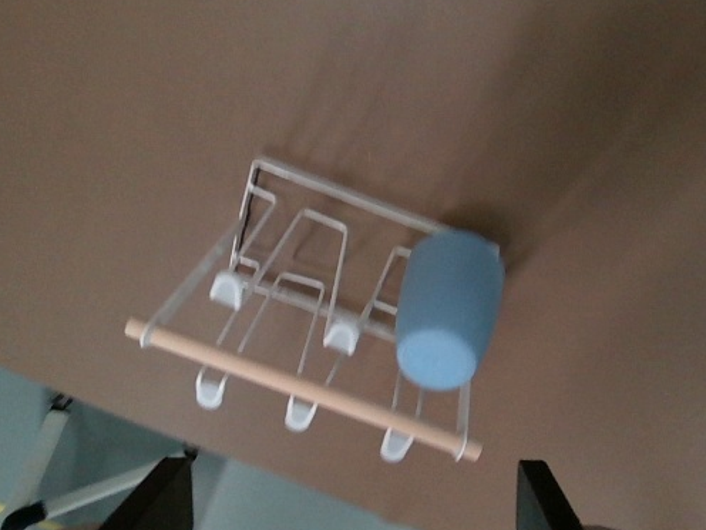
The distance from the camera to the spot at 599,490 minus the distance to the spot at 272,60 comes out to 19.1cm.
The distance from the camera to the spot at 44,325 minus the distance to the spot at 447,250 comes out to 24.2cm.
The distance from the camera to the spot at 205,433 minus the distance to the spot at 153,515 comes out to 57.7cm.
Relative to the camera, the spot at 83,204 sits at a depth of 55.0cm.
From the spot at 44,325 to the spot at 599,490 it is 67.2cm.
Measured in 3D, the distance from the spot at 153,515 to the spot at 83,204 is 48.4cm.
